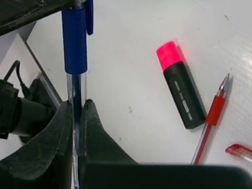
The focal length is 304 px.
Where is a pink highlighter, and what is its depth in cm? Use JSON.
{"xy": [180, 84], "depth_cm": 33.0}
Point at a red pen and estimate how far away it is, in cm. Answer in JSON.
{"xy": [212, 120], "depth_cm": 29.7}
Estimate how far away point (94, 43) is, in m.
0.501
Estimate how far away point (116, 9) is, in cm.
48.3
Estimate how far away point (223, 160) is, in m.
0.285
